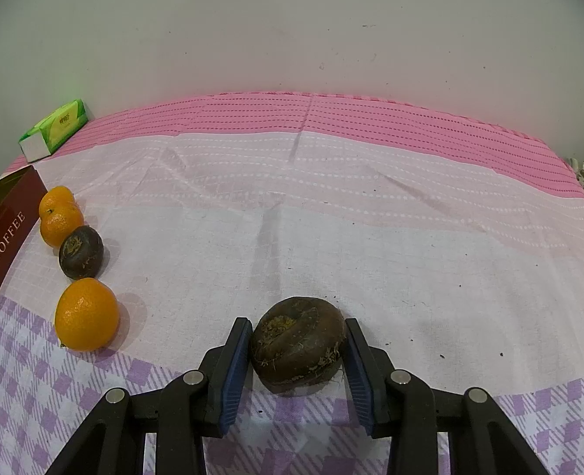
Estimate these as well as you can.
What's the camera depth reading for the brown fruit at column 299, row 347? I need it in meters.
The depth is 0.088 metres.
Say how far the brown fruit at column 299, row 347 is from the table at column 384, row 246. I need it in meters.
0.092 metres or so.
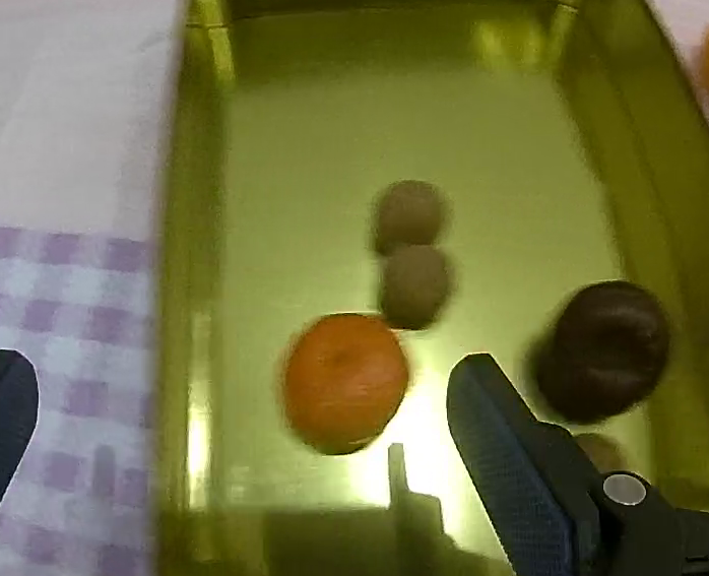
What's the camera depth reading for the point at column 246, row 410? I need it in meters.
The depth is 0.189 metres.
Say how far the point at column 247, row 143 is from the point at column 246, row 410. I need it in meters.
0.098 metres or so.
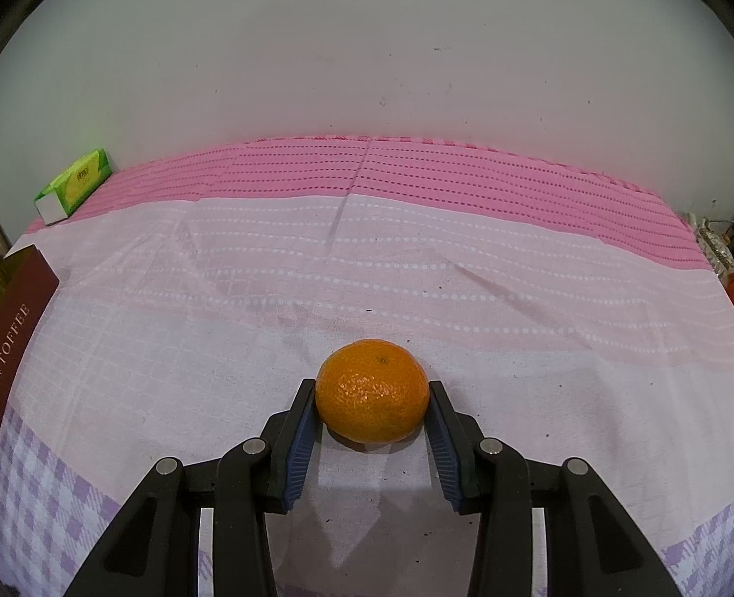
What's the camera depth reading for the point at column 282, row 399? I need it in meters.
The depth is 0.118 metres.
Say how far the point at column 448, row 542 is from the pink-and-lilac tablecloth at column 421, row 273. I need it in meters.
0.134 metres or so.
